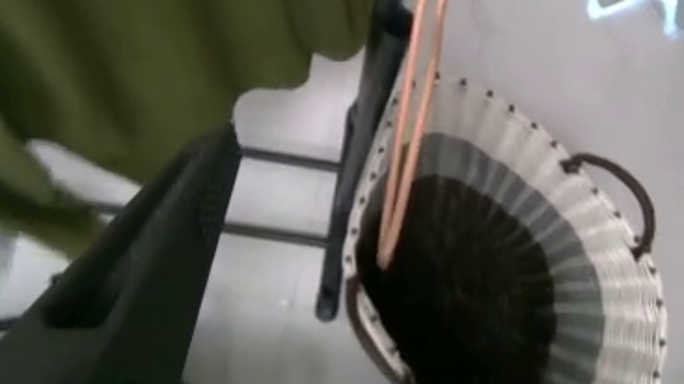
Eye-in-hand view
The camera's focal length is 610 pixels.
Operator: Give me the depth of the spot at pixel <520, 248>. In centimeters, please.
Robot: 99.4 cm
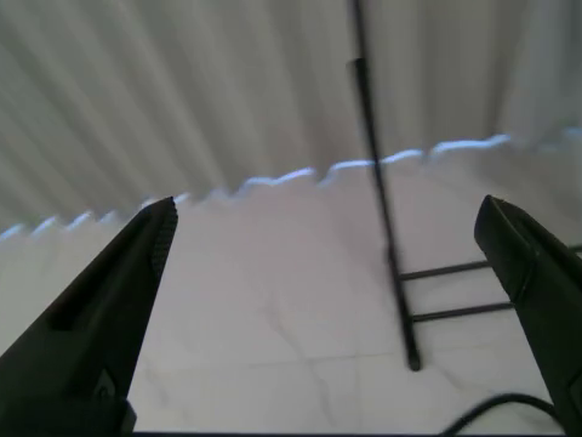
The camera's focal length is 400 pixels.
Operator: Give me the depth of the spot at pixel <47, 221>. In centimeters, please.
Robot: 181.9 cm
